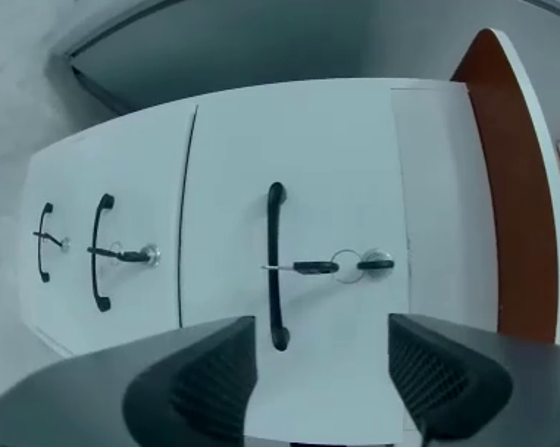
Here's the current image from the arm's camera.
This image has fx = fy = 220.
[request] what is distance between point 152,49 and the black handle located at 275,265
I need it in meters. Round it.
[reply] 0.53 m
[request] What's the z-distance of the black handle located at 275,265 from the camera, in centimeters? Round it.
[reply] That's 17 cm.
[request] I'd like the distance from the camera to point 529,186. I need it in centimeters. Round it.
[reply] About 9 cm.
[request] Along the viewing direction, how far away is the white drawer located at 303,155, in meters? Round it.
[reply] The white drawer located at 303,155 sits about 0.18 m away.
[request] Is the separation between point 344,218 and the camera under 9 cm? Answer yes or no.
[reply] No.
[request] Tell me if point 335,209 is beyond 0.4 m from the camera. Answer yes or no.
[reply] No.
